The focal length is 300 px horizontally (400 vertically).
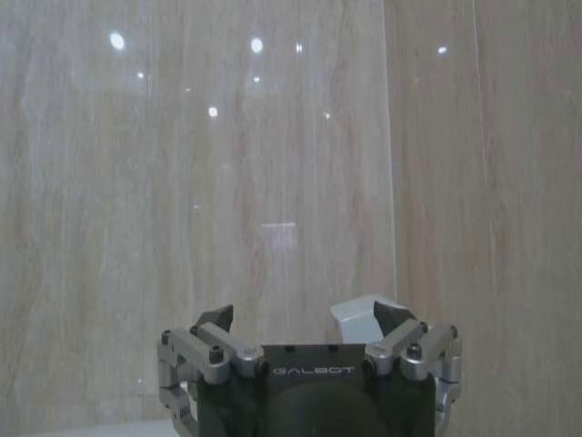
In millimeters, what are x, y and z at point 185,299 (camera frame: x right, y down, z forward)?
(-196, 97, 527)

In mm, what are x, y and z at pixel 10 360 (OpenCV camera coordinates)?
(-472, 165, 489)

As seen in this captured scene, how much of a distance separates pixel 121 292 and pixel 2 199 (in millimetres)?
233

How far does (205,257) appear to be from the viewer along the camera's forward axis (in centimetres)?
53.5

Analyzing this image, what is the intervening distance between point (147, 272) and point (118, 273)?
0.163 feet

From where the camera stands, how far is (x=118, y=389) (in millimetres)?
505

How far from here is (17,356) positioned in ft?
1.609

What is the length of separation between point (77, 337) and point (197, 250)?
0.746 ft

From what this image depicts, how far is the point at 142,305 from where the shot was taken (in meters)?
0.520

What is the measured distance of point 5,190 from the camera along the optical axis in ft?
1.668

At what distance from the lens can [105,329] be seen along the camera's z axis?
51.0cm

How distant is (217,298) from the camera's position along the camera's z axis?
0.536 m

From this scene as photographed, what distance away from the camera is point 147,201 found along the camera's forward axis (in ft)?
1.747

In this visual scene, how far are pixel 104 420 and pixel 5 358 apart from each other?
0.581 feet

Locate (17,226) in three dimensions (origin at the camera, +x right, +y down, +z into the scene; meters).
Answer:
(-0.478, 0.000, 0.506)

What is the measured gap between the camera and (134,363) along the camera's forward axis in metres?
0.512
